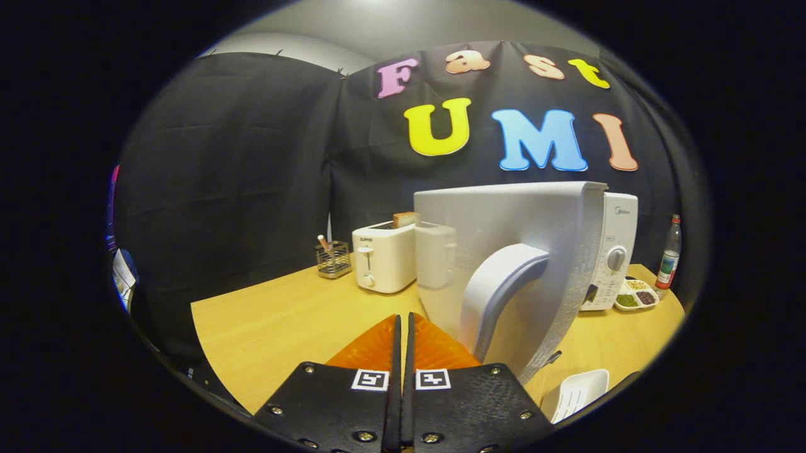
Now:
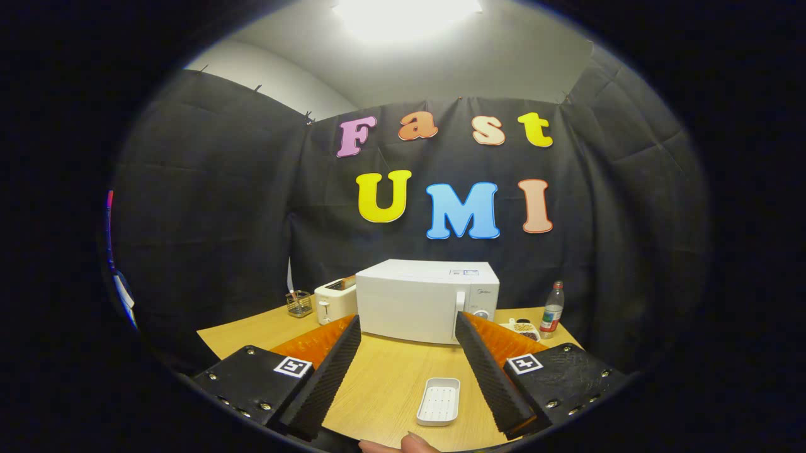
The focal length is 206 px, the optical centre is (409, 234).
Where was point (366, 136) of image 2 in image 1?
[409, 75]
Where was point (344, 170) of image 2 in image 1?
[389, 109]
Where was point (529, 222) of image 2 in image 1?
[615, 157]
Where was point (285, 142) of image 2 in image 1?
[317, 95]
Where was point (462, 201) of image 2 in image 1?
[538, 128]
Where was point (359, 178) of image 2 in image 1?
[407, 112]
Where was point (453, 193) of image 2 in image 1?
[525, 119]
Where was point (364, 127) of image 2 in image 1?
[405, 68]
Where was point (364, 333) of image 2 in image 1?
[424, 298]
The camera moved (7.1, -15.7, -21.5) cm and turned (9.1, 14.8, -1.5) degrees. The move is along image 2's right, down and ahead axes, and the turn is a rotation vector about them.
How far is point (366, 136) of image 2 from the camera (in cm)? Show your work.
Same point in image 1: (409, 75)
Lens distortion: too large to triangulate
Depth ≈ 110.3 cm
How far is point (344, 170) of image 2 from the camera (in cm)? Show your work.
Same point in image 1: (389, 109)
Lens distortion: too large to triangulate
Depth ≈ 111.1 cm
